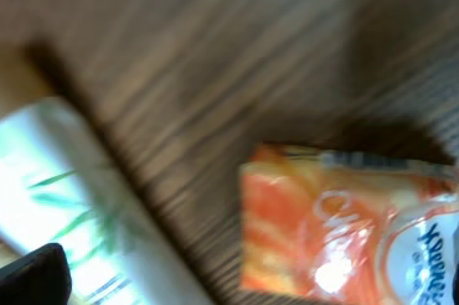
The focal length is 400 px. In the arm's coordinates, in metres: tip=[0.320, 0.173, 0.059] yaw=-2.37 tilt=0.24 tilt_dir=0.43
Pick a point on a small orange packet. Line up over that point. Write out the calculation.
Small orange packet: at (350, 233)
Spot straight below the gripper: (288, 182)
Error right in the image ≈ 0.021 m
Error up in the image ≈ -0.015 m
Image right, in the arm's axes = (cos(yaw), sin(yaw)) = (cos(-2.37), sin(-2.37)) = (-0.717, -0.697)
Image up, in the arm's axes = (-sin(yaw), cos(yaw)) = (0.697, -0.717)
Move = error right · image right + error up · image up = 0.021 · (-0.717, -0.697) + (-0.015) · (0.697, -0.717) = (-0.026, -0.004) m
Goal = tip + move = (0.320, 0.173) + (-0.026, -0.004) = (0.294, 0.169) m
Length of the move = √((-0.026)² + (-0.004)²) = 0.026 m
Lined up already (within 0.02 m)? 0.026 ≥ 0.02, so no
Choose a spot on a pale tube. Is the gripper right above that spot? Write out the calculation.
Pale tube: at (77, 208)
Spot straight below the gripper: (288, 182)
Error right in the image ≈ -0.076 m
Error up in the image ≈ -0.015 m
Image right, in the arm's axes = (cos(yaw), sin(yaw)) = (cos(-2.37), sin(-2.37)) = (-0.717, -0.697)
Image up, in the arm's axes = (-sin(yaw), cos(yaw)) = (0.697, -0.717)
Move = error right · image right + error up · image up = -0.076 · (-0.717, -0.697) + (-0.015) · (0.697, -0.717) = (0.044, 0.064) m
Goal = tip + move = (0.320, 0.173) + (0.044, 0.064) = (0.364, 0.237) m
Length of the move = √(0.044² + 0.064²) = 0.078 m
Lined up (within 0.02 m)? 0.078 ≥ 0.02, so no
